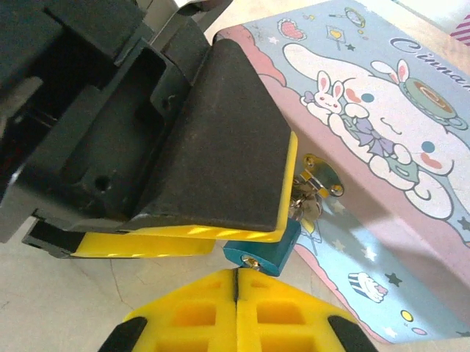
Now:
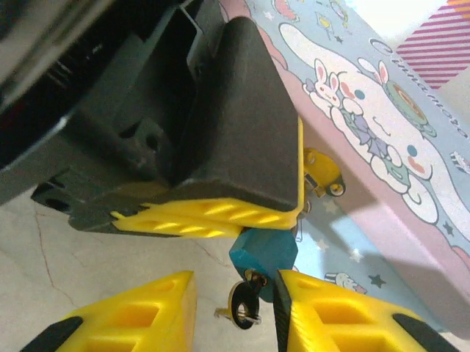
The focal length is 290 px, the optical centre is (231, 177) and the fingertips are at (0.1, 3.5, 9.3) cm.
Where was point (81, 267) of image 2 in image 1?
[142, 285]
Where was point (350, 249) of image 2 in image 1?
[364, 248]
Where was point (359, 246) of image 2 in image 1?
[371, 245]
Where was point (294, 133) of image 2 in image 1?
[281, 149]
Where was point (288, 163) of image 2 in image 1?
[267, 183]
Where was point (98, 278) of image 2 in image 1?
[155, 293]
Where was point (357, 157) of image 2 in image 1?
[353, 158]
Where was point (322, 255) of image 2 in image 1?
[341, 255]
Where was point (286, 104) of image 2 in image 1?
[274, 120]
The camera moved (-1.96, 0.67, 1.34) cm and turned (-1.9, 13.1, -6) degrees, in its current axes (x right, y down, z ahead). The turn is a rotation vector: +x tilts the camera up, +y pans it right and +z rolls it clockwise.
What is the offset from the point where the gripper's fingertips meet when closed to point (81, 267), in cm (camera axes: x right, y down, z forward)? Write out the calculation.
Match in image 1: (142, 285)
Lens distortion: small
Without the rotation = (142, 285) rotated by (1.9, -13.1, 6) degrees = (52, 271)
Parallax in x = 52 - 81 = -29 px
Pixels from centre = 52 - 231 = -179 px
Depth = (focal length * move right - pixels from centre * move ahead) / parallax = (290 * (-1.96) - (-179) * 1.34) / (-29) = (-568.4 - (-239.86)) / (-29) = -328.54 / (-29) = 11.3 cm
Right of the camera = (x - centre x) * depth / focal length = (81 - 231) * 11.3 / 290 = -5.8 cm
Down from the camera = (y - centre y) * depth / focal length = (267 - 177) * 11.3 / 290 = 3.5 cm
Offset = (right, down, depth) - fingertips = (-5.8, 3.5, 11.3) - (0.1, 3.5, 9.3) = (-5.9, 0.0, 2.0) cm
Between the fingers? no
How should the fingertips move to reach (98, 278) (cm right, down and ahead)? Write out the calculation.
Match in image 1: (155, 293)
Lens distortion: small
Without the rotation = (155, 293) rotated by (1.9, -13.1, 6) degrees = (67, 280)
Parallax in x = 67 - 98 = -31 px
Pixels from centre = 67 - 231 = -164 px
Depth = (focal length * move right - pixels from centre * move ahead) / parallax = (290 * (-1.96) - (-164) * 1.34) / (-31) = (-568.4 - (-219.76)) / (-31) = -348.64 / (-31) = 11.2 cm
Right of the camera = (x - centre x) * depth / focal length = (98 - 231) * 11.2 / 290 = -5.1 cm
Down from the camera = (y - centre y) * depth / focal length = (278 - 177) * 11.2 / 290 = 3.9 cm
Offset = (right, down, depth) - fingertips = (-5.1, 3.9, 11.2) - (0.1, 3.5, 9.3) = (-5.2, 0.4, 1.9) cm
Between the fingers? no
